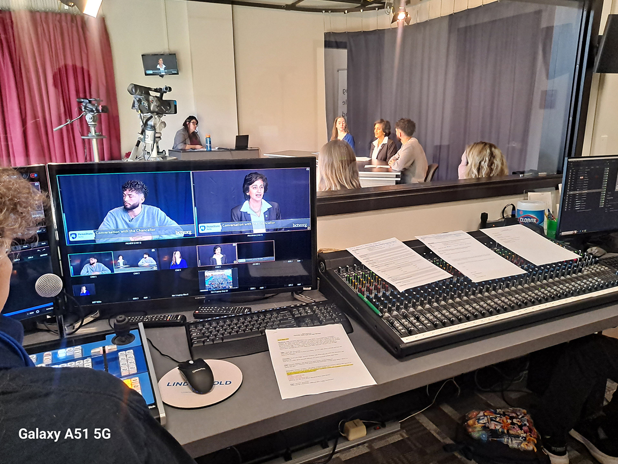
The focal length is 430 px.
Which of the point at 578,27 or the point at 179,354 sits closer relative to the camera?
the point at 179,354

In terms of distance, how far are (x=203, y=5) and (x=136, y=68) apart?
1161 mm

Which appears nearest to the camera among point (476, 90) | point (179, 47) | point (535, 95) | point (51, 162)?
point (51, 162)

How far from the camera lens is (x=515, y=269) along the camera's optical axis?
1.26 metres

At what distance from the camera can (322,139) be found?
14.0ft

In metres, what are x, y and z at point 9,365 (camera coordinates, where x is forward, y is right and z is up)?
(0.44, -0.30, -0.13)

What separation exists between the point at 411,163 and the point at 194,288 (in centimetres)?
248

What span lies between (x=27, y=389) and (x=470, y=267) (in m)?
1.13

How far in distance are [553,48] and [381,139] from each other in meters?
1.75

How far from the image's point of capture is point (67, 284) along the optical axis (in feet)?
3.67

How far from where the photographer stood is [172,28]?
4.24 metres

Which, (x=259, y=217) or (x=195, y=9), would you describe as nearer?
(x=259, y=217)

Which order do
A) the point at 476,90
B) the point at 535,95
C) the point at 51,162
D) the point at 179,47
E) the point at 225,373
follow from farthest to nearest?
the point at 179,47
the point at 476,90
the point at 535,95
the point at 51,162
the point at 225,373

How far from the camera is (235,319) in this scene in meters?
1.09

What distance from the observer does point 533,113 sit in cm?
278

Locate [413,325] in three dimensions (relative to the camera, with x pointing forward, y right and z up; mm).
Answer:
(1000, 241, -215)

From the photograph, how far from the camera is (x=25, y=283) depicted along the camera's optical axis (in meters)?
1.03

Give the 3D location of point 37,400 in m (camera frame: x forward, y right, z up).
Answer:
(0.42, -0.26, -0.16)

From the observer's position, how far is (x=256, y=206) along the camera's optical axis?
1.19m

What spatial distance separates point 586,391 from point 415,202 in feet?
2.88

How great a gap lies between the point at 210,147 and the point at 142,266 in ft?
7.03

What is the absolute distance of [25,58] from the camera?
10.2 ft
